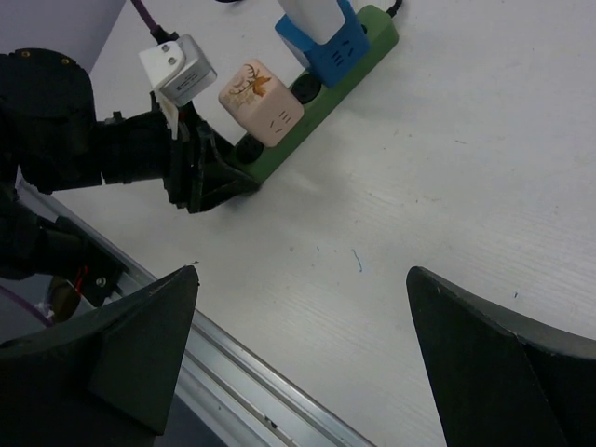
- How far into the scene is point (489, 423), counting from the camera (cm)? Round it. Digits only.
= 8
- Work out how much farther point (121, 234) lies from the camera than point (83, 96) does. Answer in cm. Round it. Digits only.
= 28
- Out of point (468, 240) and point (197, 206), which one is the farther away?
= point (197, 206)
- Is point (223, 413) located more distant from the camera compared to point (470, 375)? Reply YES or NO.
= YES.
- Find the real distance, not the image one, between point (489, 423) and point (468, 240). Answer in cm. Round it. Digits only.
= 25
